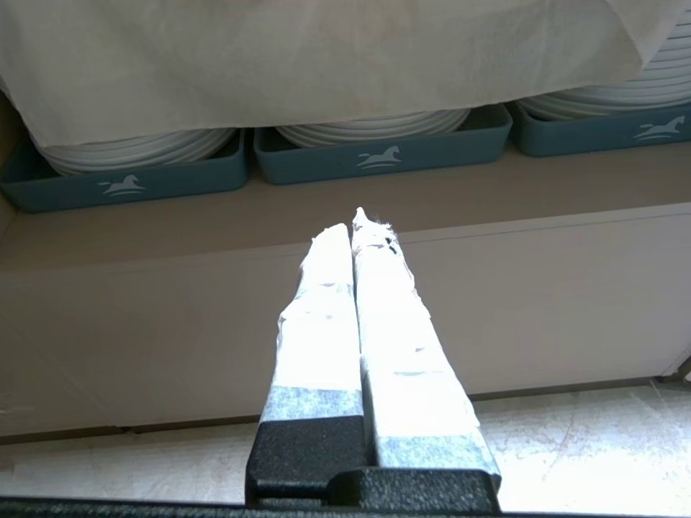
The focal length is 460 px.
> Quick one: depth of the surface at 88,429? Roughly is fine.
699 mm
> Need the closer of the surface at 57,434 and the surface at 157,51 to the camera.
the surface at 157,51
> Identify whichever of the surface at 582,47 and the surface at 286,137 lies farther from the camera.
the surface at 286,137
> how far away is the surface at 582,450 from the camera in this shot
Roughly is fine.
675 mm
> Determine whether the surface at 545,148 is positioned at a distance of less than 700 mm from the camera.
yes
